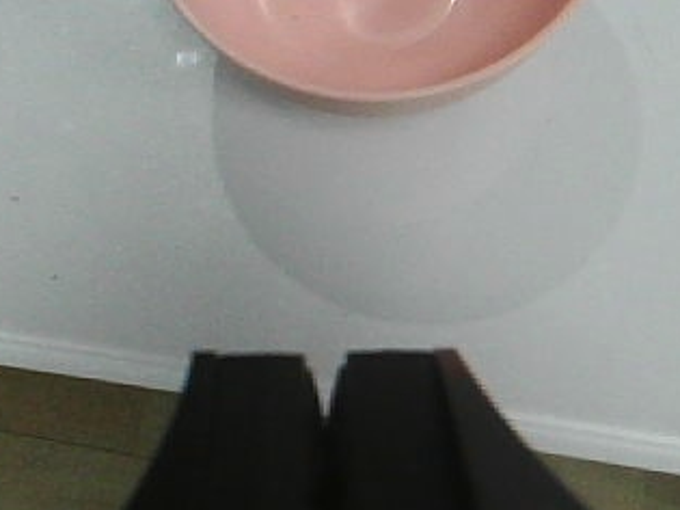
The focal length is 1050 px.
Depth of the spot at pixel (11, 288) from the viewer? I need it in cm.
32.1 centimeters
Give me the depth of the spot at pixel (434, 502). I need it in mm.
88 millimeters
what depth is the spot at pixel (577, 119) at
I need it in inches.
13.0 inches
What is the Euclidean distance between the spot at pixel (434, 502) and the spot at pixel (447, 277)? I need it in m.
0.233 meters
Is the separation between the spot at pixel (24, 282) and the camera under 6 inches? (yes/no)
no
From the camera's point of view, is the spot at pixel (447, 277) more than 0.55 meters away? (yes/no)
no
